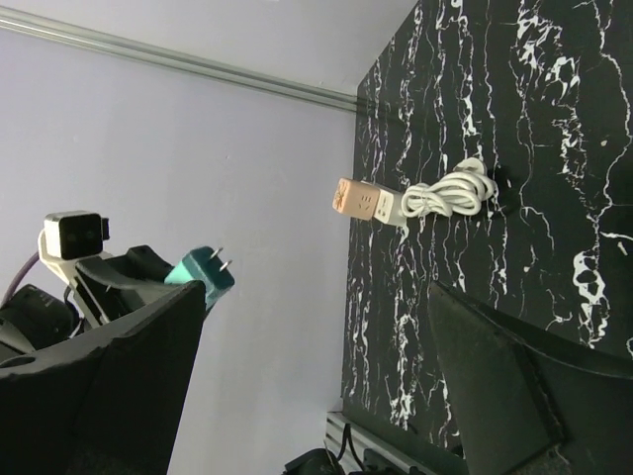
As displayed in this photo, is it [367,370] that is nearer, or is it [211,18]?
[367,370]

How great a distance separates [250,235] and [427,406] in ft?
1.665

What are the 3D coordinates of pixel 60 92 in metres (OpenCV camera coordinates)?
(-0.527, -0.303, 0.777)

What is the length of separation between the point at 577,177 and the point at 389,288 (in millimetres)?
350

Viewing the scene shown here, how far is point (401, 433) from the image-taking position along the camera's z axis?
0.545m

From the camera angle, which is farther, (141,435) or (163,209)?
(163,209)

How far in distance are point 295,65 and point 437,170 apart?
0.493 metres

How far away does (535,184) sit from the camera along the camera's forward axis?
1.227 ft

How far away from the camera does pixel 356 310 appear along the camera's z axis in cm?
75.2

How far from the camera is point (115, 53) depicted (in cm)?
81.4

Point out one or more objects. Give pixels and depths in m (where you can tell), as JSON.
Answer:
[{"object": "peach socket block", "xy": [364, 201], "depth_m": 0.642}, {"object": "coiled white cable", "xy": [445, 195]}]

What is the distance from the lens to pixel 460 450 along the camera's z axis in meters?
0.425

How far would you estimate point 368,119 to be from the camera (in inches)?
32.74

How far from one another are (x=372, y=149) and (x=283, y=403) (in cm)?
55.5

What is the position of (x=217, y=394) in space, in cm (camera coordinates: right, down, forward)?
(-20.7, 30.5, 77.1)

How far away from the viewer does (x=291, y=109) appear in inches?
36.34

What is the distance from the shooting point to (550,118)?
0.368m

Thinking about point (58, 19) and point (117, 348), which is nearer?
point (117, 348)
